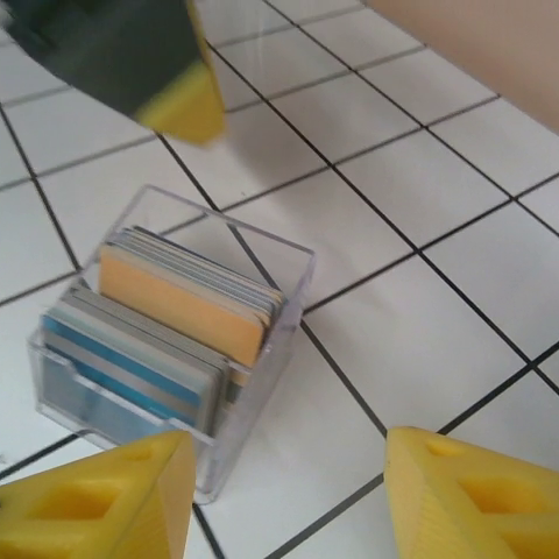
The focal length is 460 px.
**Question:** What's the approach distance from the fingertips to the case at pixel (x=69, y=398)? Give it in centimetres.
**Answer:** 10.6

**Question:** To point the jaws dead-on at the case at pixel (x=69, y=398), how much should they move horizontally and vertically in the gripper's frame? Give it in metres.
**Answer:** left: 0.105, down: 0.077

